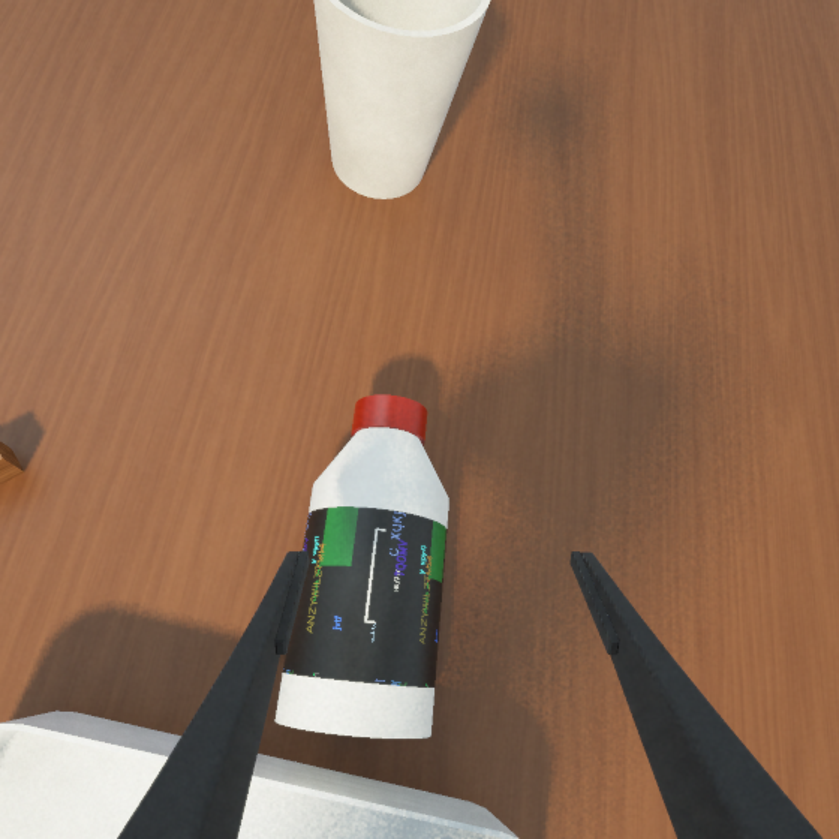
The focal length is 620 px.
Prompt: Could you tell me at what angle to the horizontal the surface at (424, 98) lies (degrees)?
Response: 84°

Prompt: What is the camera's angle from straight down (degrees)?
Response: 23°

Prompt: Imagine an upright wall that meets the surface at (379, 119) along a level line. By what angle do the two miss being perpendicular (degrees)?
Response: 84°

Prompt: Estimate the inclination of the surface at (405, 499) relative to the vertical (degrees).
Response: 75°

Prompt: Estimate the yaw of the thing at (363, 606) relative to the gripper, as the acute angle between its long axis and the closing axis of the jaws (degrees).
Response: 85°

